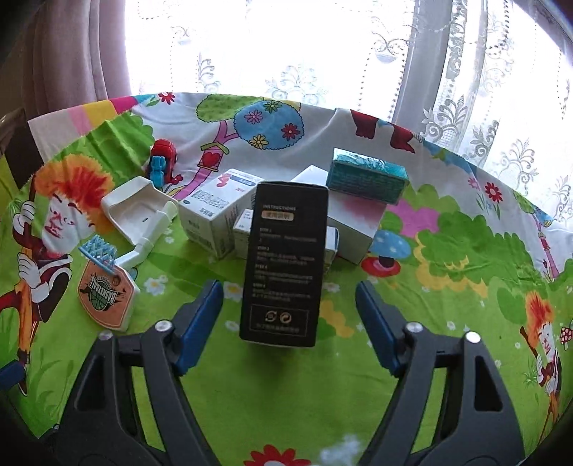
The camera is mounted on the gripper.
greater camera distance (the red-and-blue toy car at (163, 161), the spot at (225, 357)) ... The red-and-blue toy car at (163, 161).
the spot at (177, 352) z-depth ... 2.4 in.
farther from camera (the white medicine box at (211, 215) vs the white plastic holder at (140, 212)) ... The white plastic holder.
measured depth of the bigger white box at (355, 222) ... 6.3 in.
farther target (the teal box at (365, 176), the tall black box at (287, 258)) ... The teal box.
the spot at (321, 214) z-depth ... 4.1 in.
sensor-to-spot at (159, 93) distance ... 10.6 in.
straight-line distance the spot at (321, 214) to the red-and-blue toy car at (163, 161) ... 8.4 in.
